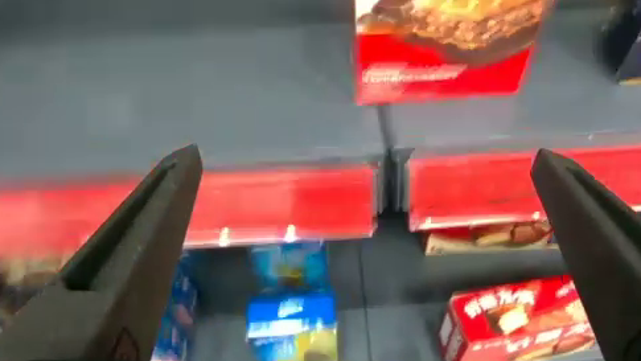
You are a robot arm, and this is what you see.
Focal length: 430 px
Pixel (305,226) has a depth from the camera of 233 mm.
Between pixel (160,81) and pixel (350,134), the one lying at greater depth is pixel (160,81).
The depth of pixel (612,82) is 238 mm.
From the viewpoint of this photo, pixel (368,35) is 209 mm away.
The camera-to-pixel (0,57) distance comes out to 292 mm.
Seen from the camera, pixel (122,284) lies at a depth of 80 mm.
